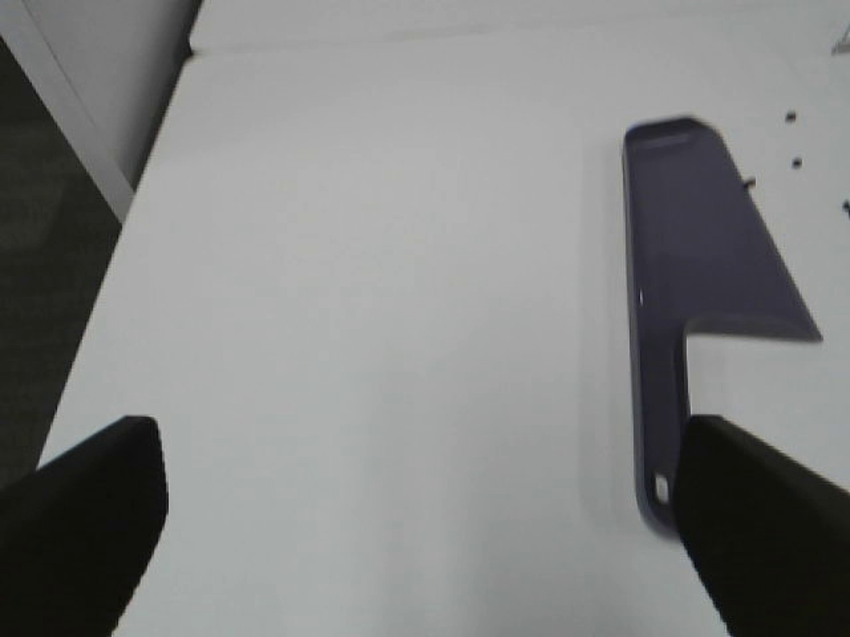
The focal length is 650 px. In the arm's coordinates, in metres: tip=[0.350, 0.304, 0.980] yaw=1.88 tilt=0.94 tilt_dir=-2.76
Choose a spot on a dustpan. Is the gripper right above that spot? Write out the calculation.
Dustpan: pixel (699, 252)
Where the gripper would land: (458, 627)
Offset right in the picture: about 0.174 m
Offset up in the picture: about 0.233 m
Picture right, in the arm's axes = (cos(yaw), sin(yaw)) = (cos(1.88), sin(1.88)) = (-0.304, 0.953)
Picture up, in the arm's axes = (-sin(yaw), cos(yaw)) = (-0.953, -0.304)
Move = offset right * picture right + offset up * picture up = 0.174 * (-0.304, 0.953) + 0.233 * (-0.953, -0.304) = (-0.275, 0.095) m
New position = tip + move = (0.350, 0.304) + (-0.275, 0.095) = (0.075, 0.399) m
Distance to move = sqrt((-0.275)^2 + 0.095^2) = 0.291 m
Lined up (within 0.02 m)? 0.291 >= 0.02, so no
